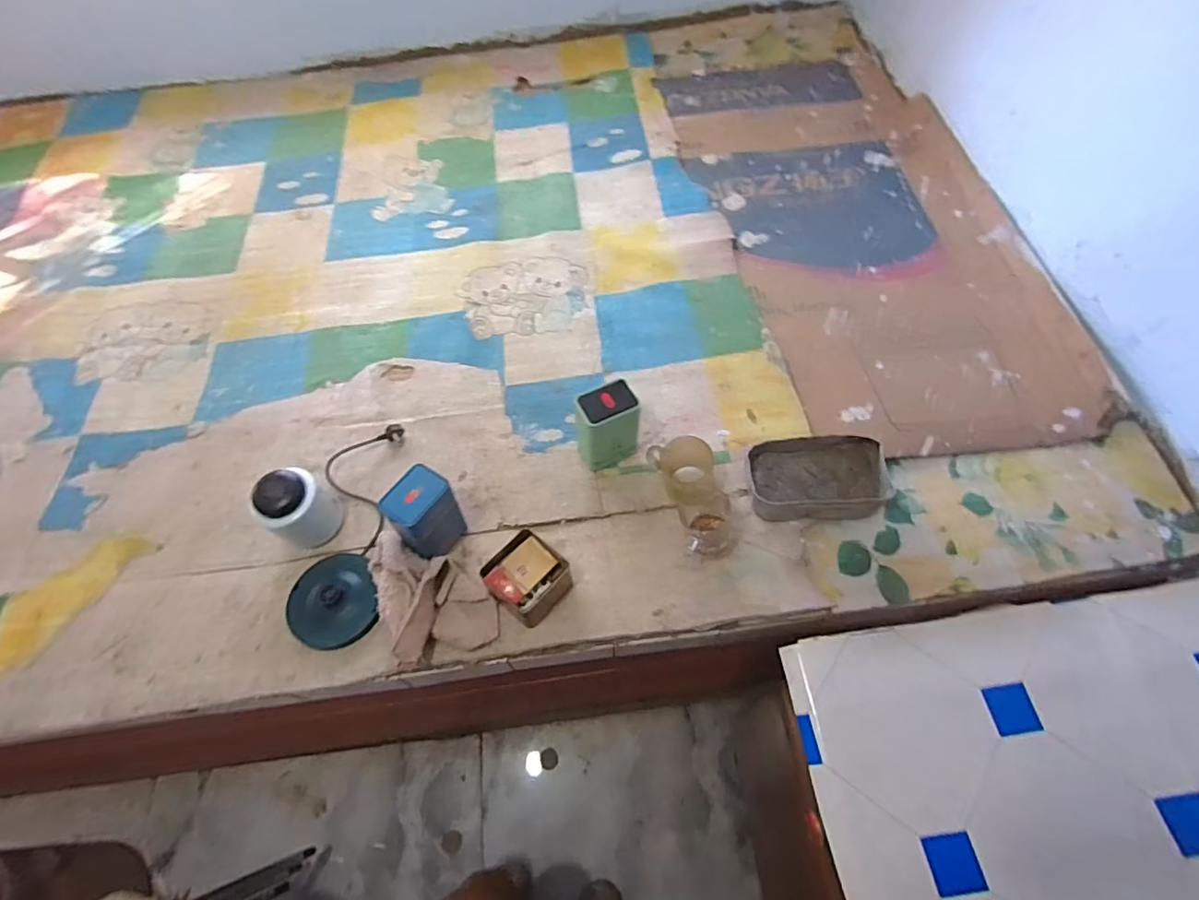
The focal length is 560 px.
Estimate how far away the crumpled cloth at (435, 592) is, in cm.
79.5
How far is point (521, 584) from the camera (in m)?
0.77
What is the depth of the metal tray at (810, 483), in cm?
85.6
